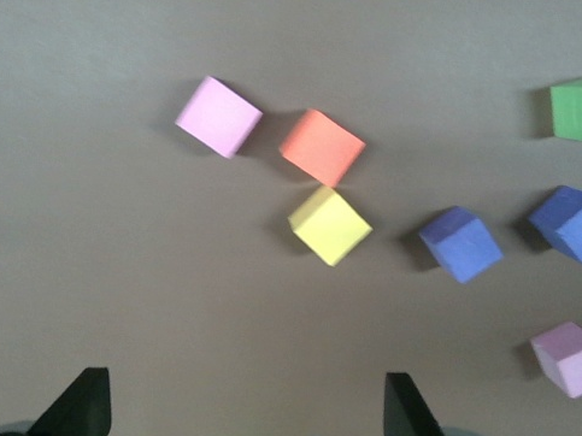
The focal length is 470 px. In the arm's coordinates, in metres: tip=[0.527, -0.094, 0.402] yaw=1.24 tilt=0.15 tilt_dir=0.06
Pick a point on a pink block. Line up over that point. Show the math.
Pink block: pixel (218, 117)
Going straight down, the gripper lands at: (248, 194)
Gap right in the picture: about -0.027 m
Gap up in the picture: about 0.091 m
Picture right, in the arm's axes = (cos(yaw), sin(yaw)) = (cos(1.24), sin(1.24)) = (0.325, 0.946)
Picture up, in the arm's axes = (-sin(yaw), cos(yaw)) = (-0.946, 0.325)
Move = gap right * picture right + gap up * picture up = -0.027 * (0.325, 0.946) + 0.091 * (-0.946, 0.325) = (-0.095, 0.004) m
Target = tip + move = (0.527, -0.094) + (-0.095, 0.004) = (0.432, -0.090) m
Length of the move = sqrt((-0.095)^2 + 0.004^2) = 0.095 m
Lined up before the move (within 0.02 m)? 0.095 >= 0.02, so no
